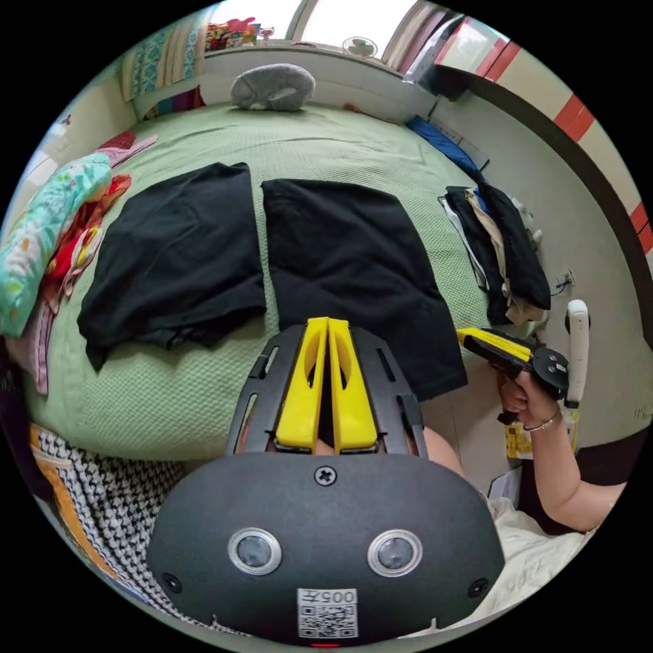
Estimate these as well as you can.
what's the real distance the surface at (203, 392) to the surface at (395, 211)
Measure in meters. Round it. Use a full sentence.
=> Measured point to point, the surface at (203, 392) and the surface at (395, 211) are 0.43 metres apart.
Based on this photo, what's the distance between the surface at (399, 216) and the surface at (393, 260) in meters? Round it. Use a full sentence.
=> The distance separating the surface at (399, 216) and the surface at (393, 260) is roughly 0.11 metres.
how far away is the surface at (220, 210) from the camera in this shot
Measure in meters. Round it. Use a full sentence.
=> The depth of the surface at (220, 210) is 0.24 metres.
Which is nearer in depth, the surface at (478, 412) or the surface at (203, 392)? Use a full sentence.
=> Of the surface at (478, 412) and the surface at (203, 392), nearest the camera position is the surface at (203, 392).
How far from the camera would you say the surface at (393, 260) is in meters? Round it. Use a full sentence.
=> The surface at (393, 260) appears at a camera distance of 0.28 metres.
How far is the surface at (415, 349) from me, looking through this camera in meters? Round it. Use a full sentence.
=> Seen from the camera, the surface at (415, 349) lies at a depth of 0.26 metres.
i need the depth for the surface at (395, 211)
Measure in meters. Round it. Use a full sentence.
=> The depth at the surface at (395, 211) is 0.31 metres.
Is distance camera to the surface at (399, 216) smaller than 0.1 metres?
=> No
